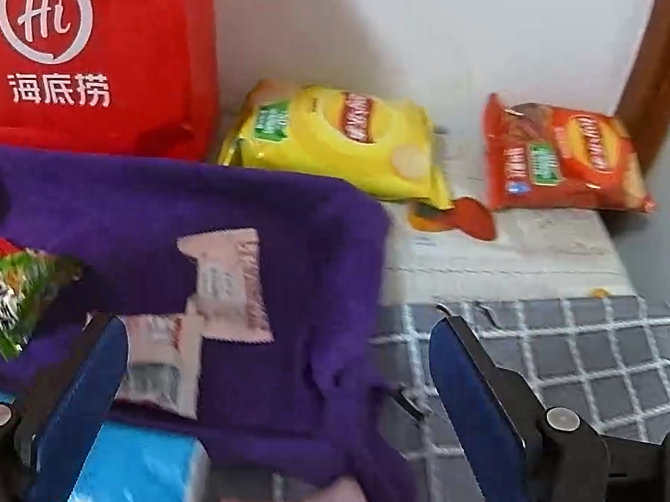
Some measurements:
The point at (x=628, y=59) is 4.8 inches above the table.
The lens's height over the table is 10.0 inches.
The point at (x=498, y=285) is 0.0 inches above the table.
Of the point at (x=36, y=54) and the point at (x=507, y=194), the point at (x=507, y=194) is lower.
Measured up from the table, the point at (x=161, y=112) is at 2.9 inches.
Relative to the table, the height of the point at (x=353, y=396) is 1.4 inches.
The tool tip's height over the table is 5.6 inches.
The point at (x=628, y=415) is 0.0 inches above the table.
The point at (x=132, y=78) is 4.0 inches above the table.
